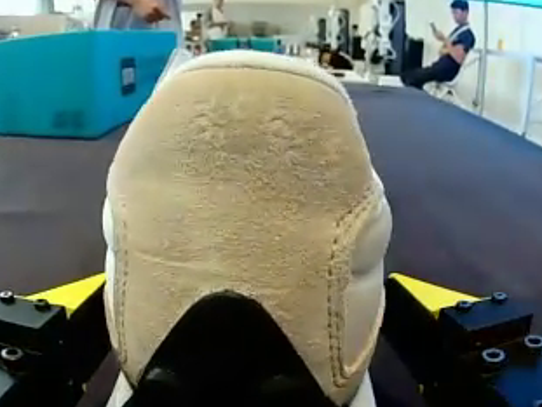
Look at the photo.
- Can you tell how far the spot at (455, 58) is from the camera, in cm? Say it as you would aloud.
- two hundred ninety centimetres
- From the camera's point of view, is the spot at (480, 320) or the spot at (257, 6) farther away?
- the spot at (257, 6)
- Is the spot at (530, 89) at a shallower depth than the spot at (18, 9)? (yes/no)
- yes
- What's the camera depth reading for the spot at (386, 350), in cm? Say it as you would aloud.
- fourteen centimetres
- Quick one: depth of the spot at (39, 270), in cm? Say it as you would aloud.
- eighteen centimetres
